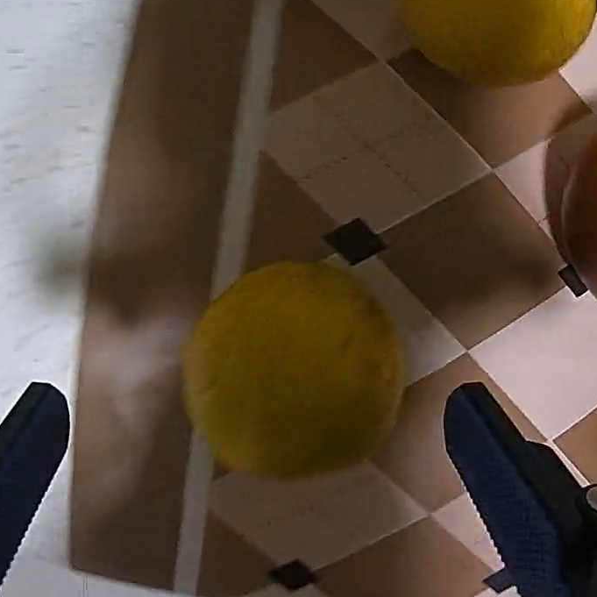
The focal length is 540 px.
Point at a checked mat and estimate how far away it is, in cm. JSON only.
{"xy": [337, 133], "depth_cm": 14.7}
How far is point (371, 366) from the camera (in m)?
0.114
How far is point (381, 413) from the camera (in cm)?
11.6
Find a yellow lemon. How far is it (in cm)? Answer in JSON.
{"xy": [292, 368], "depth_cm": 11.1}
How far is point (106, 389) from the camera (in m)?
0.147
